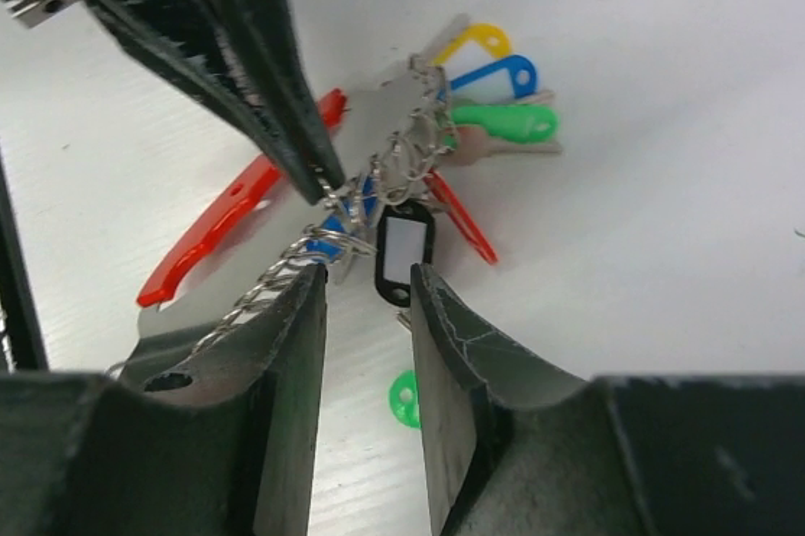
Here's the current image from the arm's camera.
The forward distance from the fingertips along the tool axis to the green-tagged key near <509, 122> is 8.9 cm.
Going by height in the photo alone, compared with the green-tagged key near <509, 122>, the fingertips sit lower.
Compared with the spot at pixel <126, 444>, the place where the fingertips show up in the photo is higher.
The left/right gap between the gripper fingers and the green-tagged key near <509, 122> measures 5.6 cm to the right.
